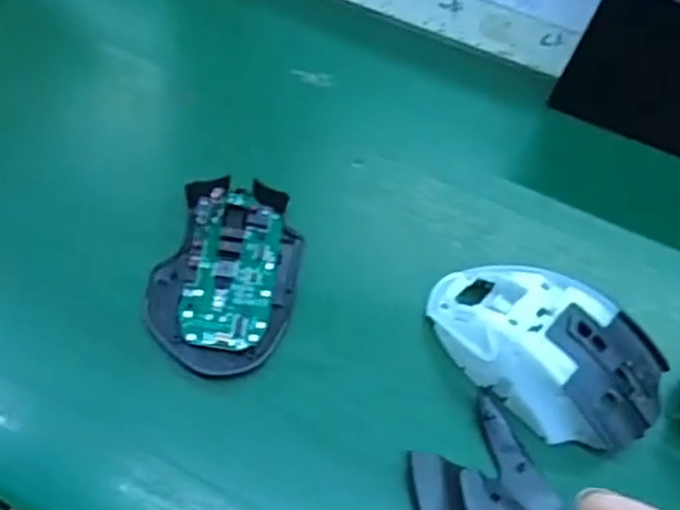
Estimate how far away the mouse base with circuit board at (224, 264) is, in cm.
37.4
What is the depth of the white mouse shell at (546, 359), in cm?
34.7
